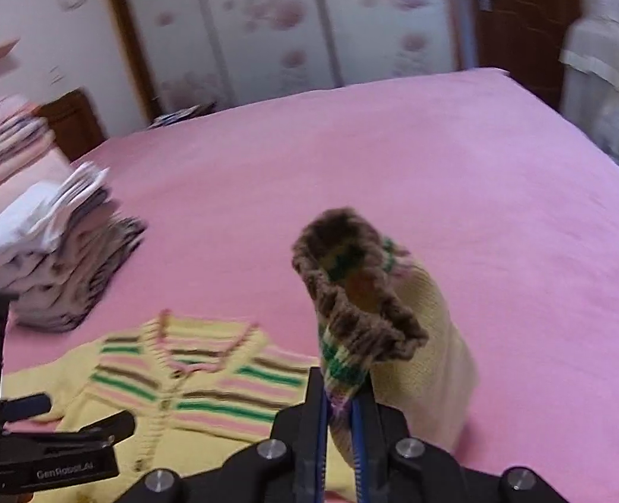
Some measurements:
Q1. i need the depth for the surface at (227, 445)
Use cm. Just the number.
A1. 27.8

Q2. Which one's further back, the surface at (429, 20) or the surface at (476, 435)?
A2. surface at (429, 20)

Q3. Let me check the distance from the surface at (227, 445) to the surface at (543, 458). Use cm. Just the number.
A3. 26.2

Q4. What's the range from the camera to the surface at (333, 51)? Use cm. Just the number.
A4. 189.5

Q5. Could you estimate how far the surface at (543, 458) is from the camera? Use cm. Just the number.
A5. 20.2

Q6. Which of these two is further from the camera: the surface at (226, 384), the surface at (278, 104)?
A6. surface at (278, 104)

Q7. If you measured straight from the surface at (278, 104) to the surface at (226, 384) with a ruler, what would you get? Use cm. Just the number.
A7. 130.0

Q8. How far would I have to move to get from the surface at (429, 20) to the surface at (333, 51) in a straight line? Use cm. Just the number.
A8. 58.2

